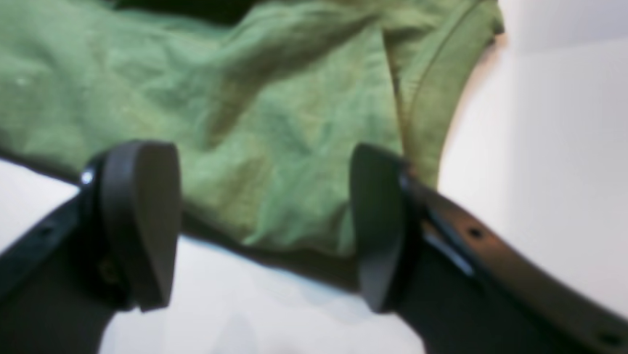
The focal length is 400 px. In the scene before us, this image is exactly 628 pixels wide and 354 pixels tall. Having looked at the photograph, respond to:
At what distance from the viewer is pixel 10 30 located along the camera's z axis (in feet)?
0.71

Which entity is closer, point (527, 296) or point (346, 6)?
point (527, 296)

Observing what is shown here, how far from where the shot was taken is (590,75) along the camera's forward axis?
0.835 feet

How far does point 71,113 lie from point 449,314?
0.632ft

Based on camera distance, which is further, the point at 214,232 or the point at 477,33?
the point at 477,33

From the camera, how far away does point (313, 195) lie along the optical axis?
160 mm

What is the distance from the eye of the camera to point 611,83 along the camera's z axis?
0.25 m

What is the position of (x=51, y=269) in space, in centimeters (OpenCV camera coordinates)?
(-4.7, 1.6, 6.5)

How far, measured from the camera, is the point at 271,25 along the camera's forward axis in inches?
7.34

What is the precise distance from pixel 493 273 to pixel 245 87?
5.65 inches

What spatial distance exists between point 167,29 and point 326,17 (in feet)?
0.28

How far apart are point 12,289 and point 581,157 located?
25.6cm

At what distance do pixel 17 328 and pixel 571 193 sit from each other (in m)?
0.24

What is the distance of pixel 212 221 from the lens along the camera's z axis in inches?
6.72

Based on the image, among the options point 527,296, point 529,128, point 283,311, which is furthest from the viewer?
point 529,128

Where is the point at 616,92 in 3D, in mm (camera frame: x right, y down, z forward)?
(169, -47, 251)

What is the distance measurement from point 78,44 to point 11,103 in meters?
0.05

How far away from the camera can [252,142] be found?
0.18 metres

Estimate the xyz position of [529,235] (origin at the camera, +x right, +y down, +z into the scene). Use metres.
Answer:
(0.103, 0.029, 0.206)

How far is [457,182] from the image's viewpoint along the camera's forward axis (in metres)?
0.21

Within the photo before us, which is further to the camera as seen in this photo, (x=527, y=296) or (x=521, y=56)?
(x=521, y=56)

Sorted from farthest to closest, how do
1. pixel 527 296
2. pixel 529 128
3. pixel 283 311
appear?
pixel 529 128 → pixel 283 311 → pixel 527 296

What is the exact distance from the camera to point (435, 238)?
0.08 metres
